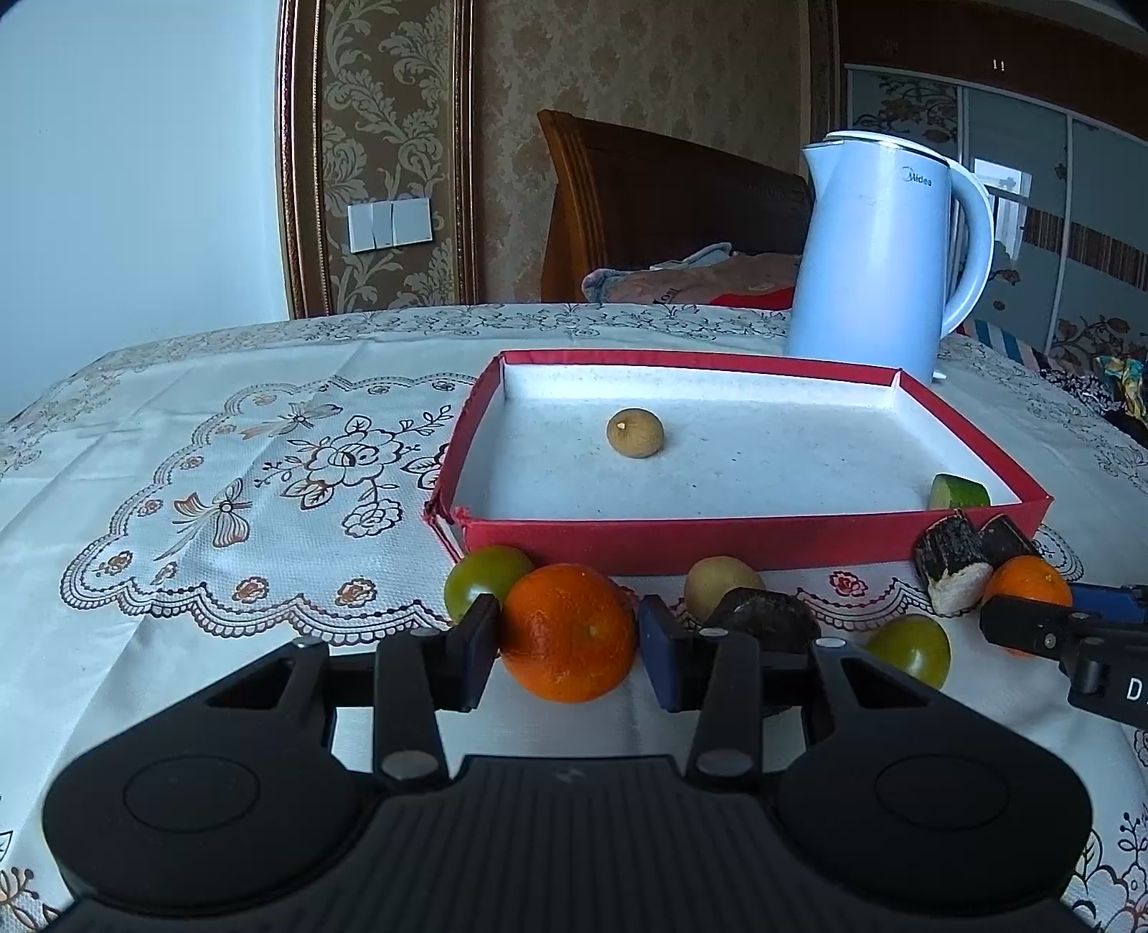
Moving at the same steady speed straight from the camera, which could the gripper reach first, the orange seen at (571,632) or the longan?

the orange

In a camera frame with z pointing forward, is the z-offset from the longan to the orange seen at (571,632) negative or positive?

negative

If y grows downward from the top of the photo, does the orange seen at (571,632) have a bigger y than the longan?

yes

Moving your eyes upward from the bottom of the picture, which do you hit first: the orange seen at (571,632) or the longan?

the orange

